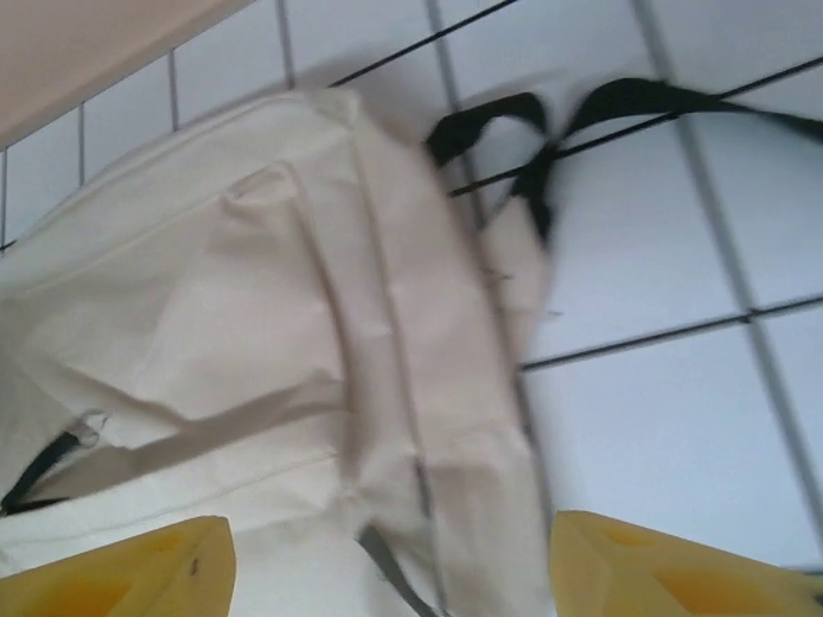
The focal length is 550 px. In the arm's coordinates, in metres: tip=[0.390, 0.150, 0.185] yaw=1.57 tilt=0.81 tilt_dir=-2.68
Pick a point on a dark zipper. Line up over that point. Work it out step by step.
Dark zipper: at (38, 474)
Where the gripper would land: (554, 499)
Error right in the image ≈ -0.251 m
Error up in the image ≈ 0.015 m
Image right, in the arm's axes = (cos(yaw), sin(yaw)) = (cos(1.57), sin(1.57)) = (0.001, 1.000)
Image up, in the arm's axes = (-sin(yaw), cos(yaw)) = (-1.000, 0.001)
Move = error right × image right + error up × image up = -0.251 × (0.001, 1.000) + 0.015 × (-1.000, 0.001) = (-0.015, -0.251) m
Goal = tip + move = (0.390, 0.150) + (-0.015, -0.251) = (0.375, -0.101) m
Distance to move = √((-0.015)² + (-0.251)²) = 0.251 m
Lined up already (within 0.02 m)? 0.251 ≥ 0.02, so no
